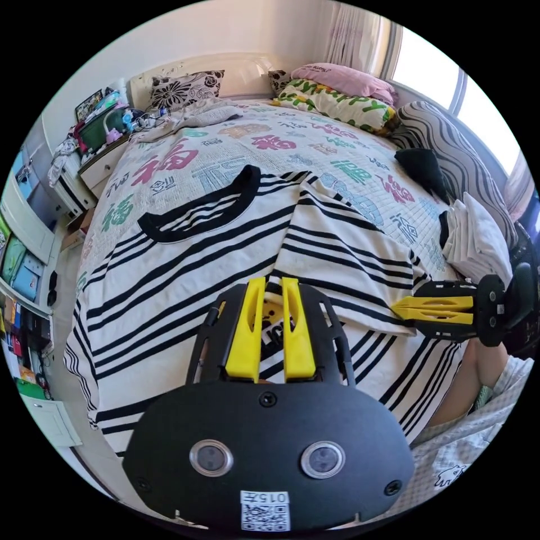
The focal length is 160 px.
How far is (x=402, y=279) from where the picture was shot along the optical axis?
20.9 centimetres

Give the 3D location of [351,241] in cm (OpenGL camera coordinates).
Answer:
(13.1, 5.6, -23.9)

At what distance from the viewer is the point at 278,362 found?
0.162m

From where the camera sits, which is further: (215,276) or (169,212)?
(169,212)

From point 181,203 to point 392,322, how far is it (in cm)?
41.0

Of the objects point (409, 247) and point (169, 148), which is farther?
point (169, 148)

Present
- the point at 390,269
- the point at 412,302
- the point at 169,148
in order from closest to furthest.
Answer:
the point at 412,302 → the point at 390,269 → the point at 169,148

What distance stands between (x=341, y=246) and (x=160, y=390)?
0.315m

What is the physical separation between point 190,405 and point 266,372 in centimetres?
13.4

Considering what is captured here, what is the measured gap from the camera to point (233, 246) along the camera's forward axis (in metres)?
0.211

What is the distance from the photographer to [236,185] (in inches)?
10.48

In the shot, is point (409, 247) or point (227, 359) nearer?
point (227, 359)

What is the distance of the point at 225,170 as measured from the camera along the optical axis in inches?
12.02

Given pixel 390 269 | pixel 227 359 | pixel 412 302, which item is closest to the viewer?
pixel 227 359

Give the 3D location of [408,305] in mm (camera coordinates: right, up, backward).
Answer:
(198, -44, -177)

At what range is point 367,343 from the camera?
0.177 m

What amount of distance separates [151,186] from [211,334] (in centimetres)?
42.3

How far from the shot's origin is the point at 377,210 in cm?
28.4

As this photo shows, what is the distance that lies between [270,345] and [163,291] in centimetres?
15.8

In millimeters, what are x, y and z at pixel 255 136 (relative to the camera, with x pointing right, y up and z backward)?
(-60, 475, -416)

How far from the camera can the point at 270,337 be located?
17.1 centimetres

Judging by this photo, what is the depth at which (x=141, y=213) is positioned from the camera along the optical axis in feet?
0.820

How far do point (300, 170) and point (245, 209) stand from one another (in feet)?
0.644
